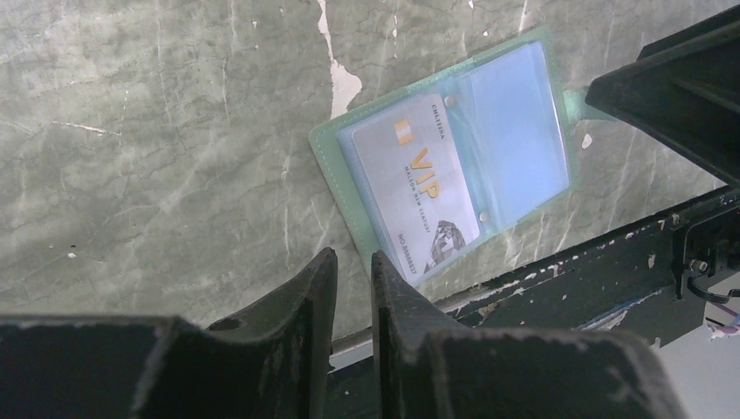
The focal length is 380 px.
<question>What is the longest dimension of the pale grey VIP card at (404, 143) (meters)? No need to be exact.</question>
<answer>Approx. 0.09m.</answer>
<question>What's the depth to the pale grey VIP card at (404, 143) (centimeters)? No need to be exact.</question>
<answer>Approx. 19cm.</answer>
